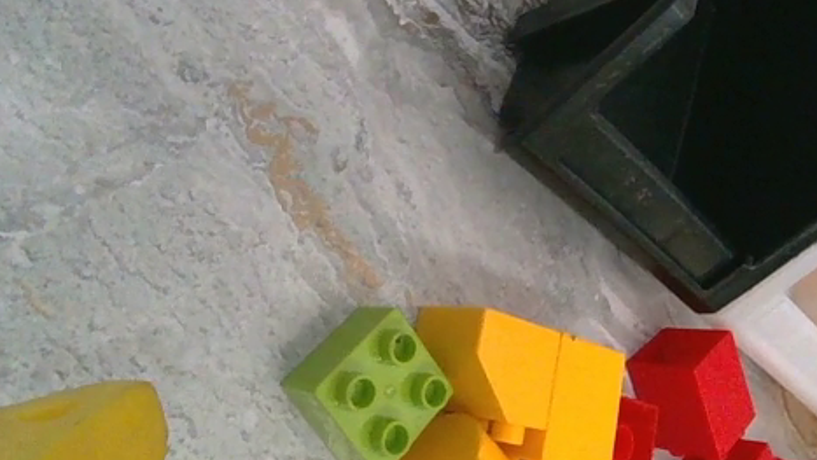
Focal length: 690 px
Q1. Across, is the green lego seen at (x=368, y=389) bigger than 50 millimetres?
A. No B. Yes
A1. A.

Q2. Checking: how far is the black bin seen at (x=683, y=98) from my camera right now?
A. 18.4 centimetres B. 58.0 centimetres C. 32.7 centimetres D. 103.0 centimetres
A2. C.

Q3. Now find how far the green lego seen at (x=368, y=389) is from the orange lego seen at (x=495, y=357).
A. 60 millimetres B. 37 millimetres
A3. B.

